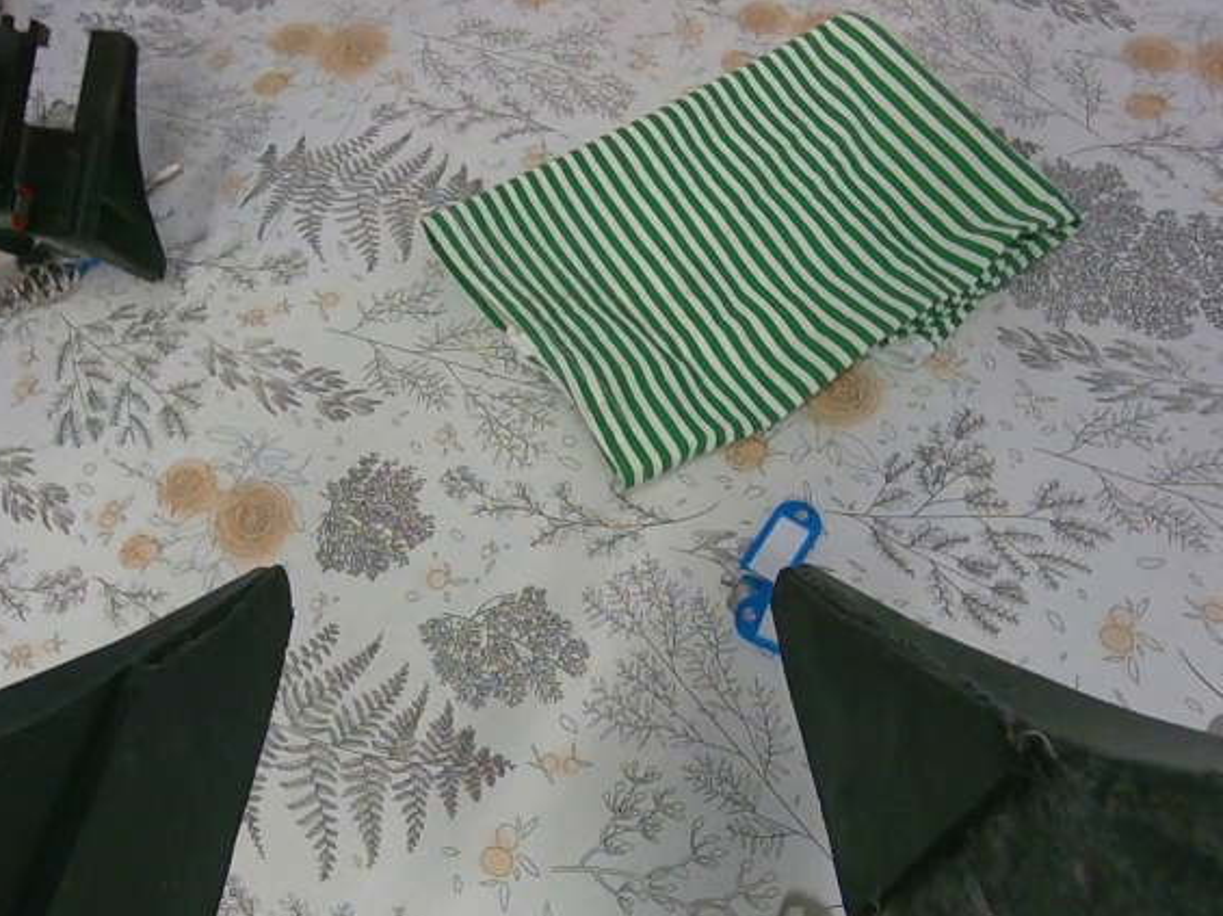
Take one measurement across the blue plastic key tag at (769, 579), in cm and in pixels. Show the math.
Real size ≈ 6.8 cm
Endpoints: (748, 639), (797, 501)
Size in pixels = √((797 - 748)² + (639 - 501)²) = 146 px
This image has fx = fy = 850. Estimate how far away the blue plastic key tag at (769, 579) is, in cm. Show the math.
Depth = focal length · real size / size in pixels = 850 · 6.8 / 146 = 39.6 cm
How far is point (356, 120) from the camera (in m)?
0.507
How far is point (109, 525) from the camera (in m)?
0.417
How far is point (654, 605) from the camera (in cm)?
37.5
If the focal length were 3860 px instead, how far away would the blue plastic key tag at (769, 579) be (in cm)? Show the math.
Depth = focal length · real size / size in pixels = 3860 · 6.8 / 146 = 179.8 cm
